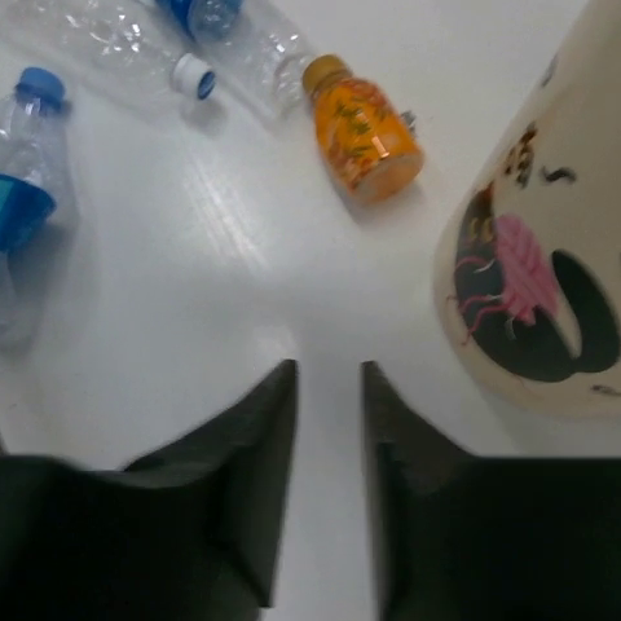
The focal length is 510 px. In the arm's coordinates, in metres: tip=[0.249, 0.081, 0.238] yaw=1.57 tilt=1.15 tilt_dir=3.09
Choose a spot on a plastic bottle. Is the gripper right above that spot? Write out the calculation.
Plastic bottle: pixel (110, 44)
Where the gripper would land: (306, 419)
Error right in the image ≈ -0.177 m
Error up in the image ≈ 0.312 m
Image right, in the arm's axes = (cos(yaw), sin(yaw)) = (cos(1.57), sin(1.57)) = (0.001, 1.000)
Image up, in the arm's axes = (-sin(yaw), cos(yaw)) = (-1.000, 0.001)
Move = error right · image right + error up · image up = -0.177 · (0.001, 1.000) + 0.312 · (-1.000, 0.001) = (-0.312, -0.177) m
New position = tip + move = (0.249, 0.081) + (-0.312, -0.177) = (-0.063, -0.096) m
Length of the move = √((-0.312)² + (-0.177)²) = 0.359 m
Lined up (within 0.02 m)? 0.359 ≥ 0.02, so no
